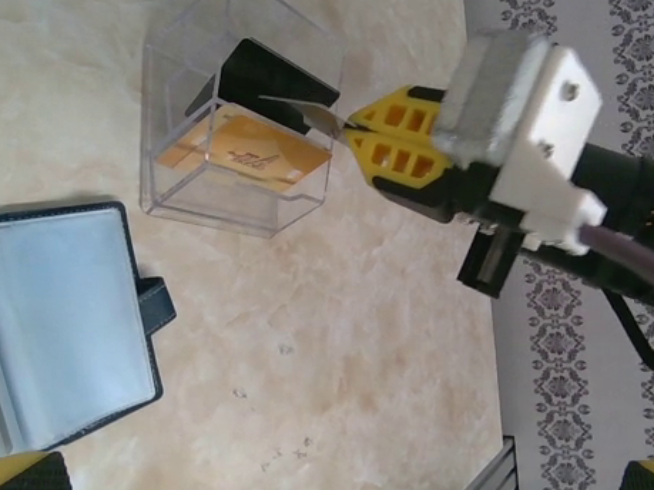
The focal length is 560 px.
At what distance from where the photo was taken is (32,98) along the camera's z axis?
0.845ft

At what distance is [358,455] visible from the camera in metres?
0.445

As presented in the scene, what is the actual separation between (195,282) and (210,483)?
0.380ft

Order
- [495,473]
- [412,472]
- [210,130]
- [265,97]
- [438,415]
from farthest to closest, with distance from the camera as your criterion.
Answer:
[495,473], [438,415], [412,472], [265,97], [210,130]

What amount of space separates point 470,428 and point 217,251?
1.443 ft

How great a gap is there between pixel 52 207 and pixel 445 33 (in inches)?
22.23

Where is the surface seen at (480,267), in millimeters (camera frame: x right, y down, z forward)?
(70, 10, 254)

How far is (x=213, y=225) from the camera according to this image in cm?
33.7

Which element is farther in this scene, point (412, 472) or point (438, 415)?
point (438, 415)

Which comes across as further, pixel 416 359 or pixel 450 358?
pixel 450 358

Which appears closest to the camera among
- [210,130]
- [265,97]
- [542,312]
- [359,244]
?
[210,130]

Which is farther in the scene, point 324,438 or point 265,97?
point 324,438

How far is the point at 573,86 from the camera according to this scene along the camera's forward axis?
0.178m

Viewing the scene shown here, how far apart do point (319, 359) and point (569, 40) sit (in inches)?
21.87

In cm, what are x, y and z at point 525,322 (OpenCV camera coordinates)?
(26.9, 10.6, 75.0)

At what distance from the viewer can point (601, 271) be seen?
232 millimetres

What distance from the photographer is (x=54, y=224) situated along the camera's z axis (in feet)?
0.817

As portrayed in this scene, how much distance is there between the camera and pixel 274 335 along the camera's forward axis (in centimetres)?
37.6

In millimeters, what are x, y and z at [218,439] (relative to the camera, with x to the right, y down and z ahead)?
(-64, 114, 324)

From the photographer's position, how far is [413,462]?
52.1cm

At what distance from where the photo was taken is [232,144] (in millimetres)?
310

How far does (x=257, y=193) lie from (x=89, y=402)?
163 millimetres

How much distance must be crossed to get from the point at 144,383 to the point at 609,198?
22.6 cm
